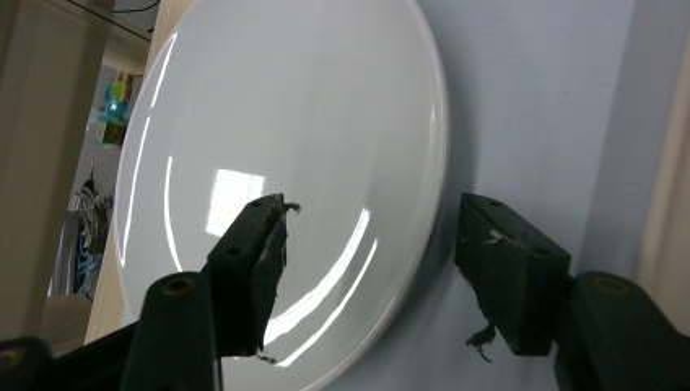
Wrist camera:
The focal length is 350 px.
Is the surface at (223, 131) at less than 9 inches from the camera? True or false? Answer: True.
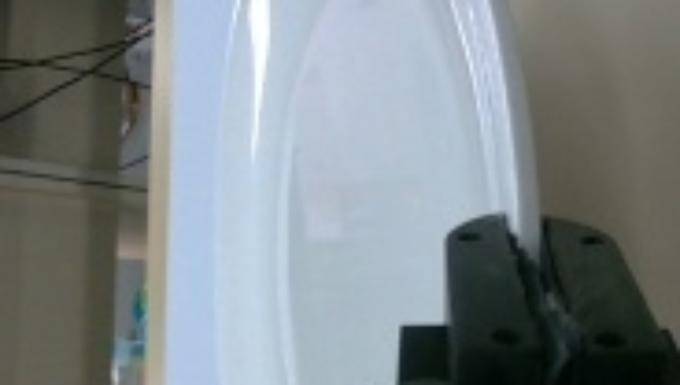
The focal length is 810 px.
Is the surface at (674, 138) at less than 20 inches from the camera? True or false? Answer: True.
